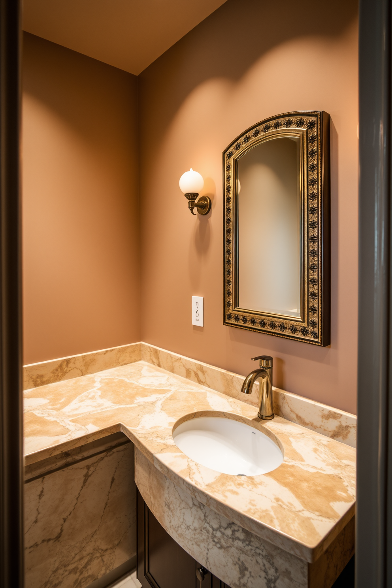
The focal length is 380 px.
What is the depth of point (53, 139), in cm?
187.6
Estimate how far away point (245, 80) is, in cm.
157.7
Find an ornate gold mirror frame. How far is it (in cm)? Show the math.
Position in the image: (308, 224)
Opposite edges: (285, 337), (288, 113)
Apparent size = √((288 - 285)² + (337 - 113)²) = 224 px
Actual size ≈ 80.3 cm
Depth = focal length × actual size / apparent size = 380 × 80.3 / 224 = 136.2 cm
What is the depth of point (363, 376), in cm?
60.5
